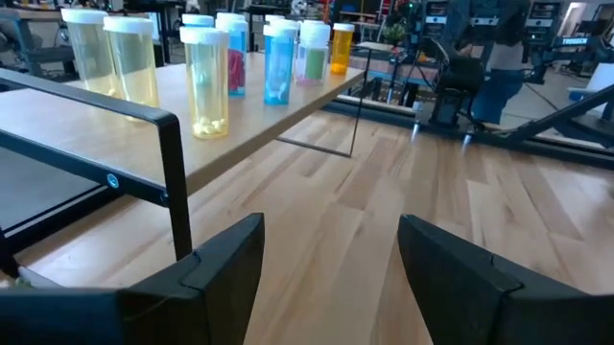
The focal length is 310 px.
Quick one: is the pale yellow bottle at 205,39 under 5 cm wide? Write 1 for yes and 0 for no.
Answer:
1
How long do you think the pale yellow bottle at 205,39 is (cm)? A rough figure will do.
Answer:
6 cm.
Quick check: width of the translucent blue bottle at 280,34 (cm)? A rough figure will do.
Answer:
2 cm.
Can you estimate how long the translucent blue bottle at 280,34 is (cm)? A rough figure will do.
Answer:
6 cm.
